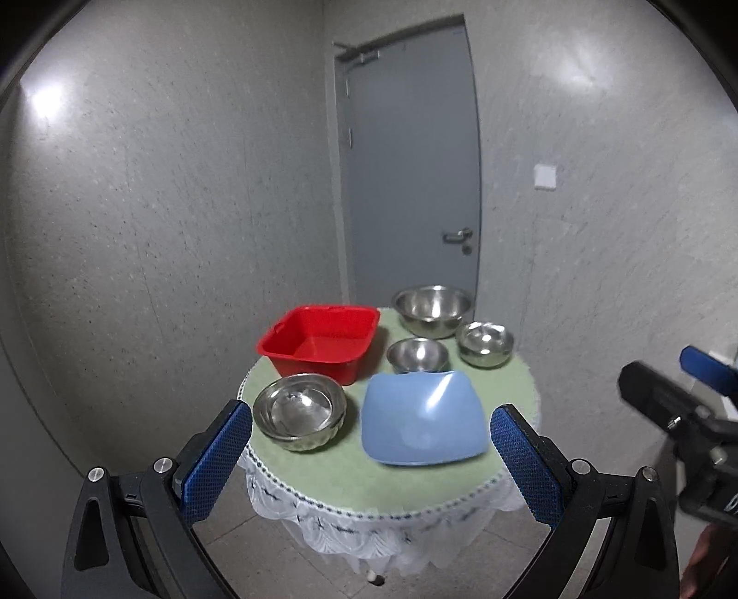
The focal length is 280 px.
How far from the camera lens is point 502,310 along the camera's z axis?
1.037 m

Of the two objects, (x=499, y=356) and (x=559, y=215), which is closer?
(x=499, y=356)

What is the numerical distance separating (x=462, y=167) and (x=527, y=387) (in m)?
0.849

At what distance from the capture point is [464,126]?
2.800 feet

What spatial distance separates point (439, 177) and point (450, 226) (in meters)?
0.208

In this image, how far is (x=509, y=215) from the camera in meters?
0.888

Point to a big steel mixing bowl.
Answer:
(431, 311)

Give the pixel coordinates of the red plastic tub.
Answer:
[322, 343]

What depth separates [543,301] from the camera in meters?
0.905

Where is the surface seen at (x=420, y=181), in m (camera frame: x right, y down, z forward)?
(0.206, -0.581, 1.084)

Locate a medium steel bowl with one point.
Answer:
(485, 343)

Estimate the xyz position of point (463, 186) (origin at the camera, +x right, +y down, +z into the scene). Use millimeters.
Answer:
(352, -512, 969)

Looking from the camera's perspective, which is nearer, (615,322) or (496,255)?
(615,322)

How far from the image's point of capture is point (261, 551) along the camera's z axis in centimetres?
77.0

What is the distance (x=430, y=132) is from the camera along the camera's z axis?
0.955 metres

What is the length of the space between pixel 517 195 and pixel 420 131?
48.6cm

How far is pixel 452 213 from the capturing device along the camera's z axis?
1.047 m

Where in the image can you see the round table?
[322, 479]

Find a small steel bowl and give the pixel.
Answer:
(417, 355)

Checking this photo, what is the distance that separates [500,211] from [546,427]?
930mm

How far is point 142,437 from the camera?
0.890 meters

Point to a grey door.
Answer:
(410, 161)
